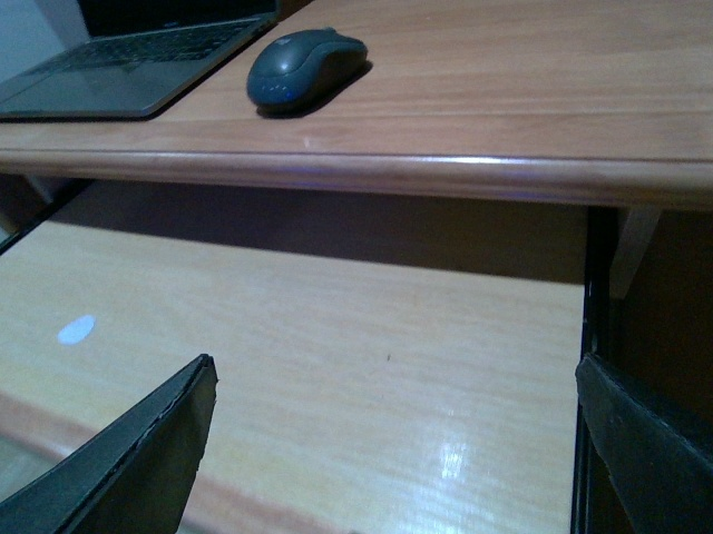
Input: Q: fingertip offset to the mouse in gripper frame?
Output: 1.6 inches to the left; 1.7 inches up; 9.3 inches forward
